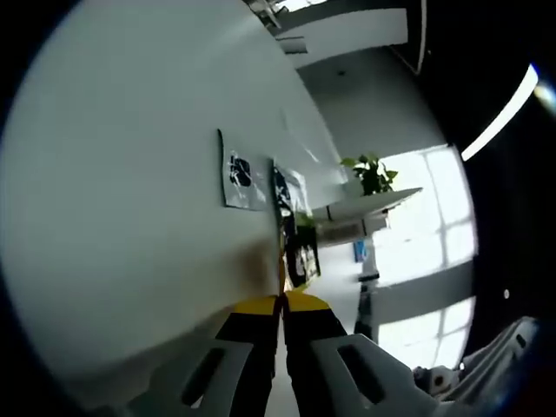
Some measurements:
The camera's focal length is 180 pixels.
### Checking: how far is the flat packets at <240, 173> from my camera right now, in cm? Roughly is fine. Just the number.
15

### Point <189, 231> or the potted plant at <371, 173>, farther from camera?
potted plant at <371, 173>

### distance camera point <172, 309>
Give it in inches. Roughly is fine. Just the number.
3

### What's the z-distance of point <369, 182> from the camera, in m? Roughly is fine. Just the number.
1.01

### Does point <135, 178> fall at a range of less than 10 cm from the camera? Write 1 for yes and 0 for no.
1

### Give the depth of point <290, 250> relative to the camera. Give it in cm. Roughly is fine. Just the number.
19

